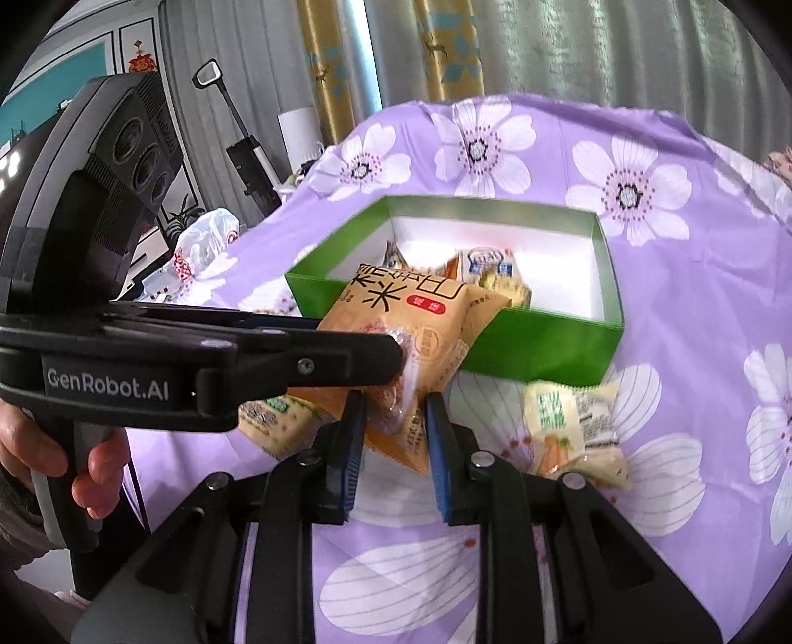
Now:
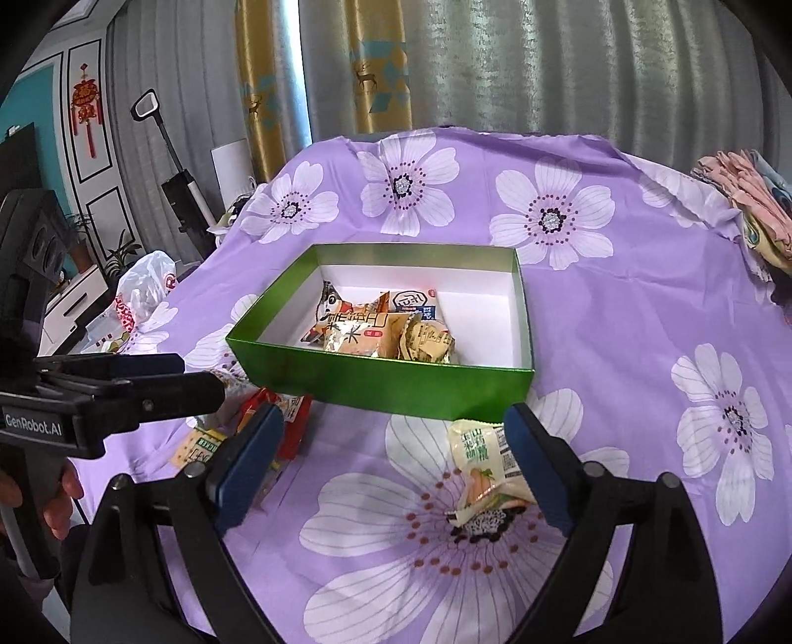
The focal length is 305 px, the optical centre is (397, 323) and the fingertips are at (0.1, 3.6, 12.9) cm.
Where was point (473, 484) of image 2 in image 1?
[545, 455]
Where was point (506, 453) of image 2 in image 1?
[586, 422]
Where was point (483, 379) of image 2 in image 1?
[565, 335]
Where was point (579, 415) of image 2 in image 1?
[658, 394]
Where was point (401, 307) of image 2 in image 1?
[476, 263]
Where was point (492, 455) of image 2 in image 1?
[570, 423]
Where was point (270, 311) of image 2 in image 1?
[335, 255]
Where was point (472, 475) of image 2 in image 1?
[547, 443]
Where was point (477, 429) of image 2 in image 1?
[555, 393]
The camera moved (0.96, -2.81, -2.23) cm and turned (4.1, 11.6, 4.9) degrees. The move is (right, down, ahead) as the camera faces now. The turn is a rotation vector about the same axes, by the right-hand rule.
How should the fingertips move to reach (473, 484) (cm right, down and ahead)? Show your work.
Match in image 1: (545, 455)
Lens distortion: too large to triangulate
Depth ≈ 17.4 cm
Right of the camera ≈ 4.9 cm
Down from the camera ≈ 10.5 cm
Offset = (right, down, depth) - fingertips = (4.9, 10.5, 17.4) - (0.1, 3.6, 12.9) = (4.8, 6.9, 4.5) cm
Would the fingertips close on that exact spot? no
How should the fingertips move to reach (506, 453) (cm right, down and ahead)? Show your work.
Match in image 1: (586, 422)
Lens distortion: too large to triangulate
Depth ≈ 18.4 cm
Right of the camera ≈ 7.4 cm
Down from the camera ≈ 8.8 cm
Offset = (right, down, depth) - fingertips = (7.4, 8.8, 18.4) - (0.1, 3.6, 12.9) = (7.3, 5.2, 5.5) cm
Would the fingertips close on that exact spot? no
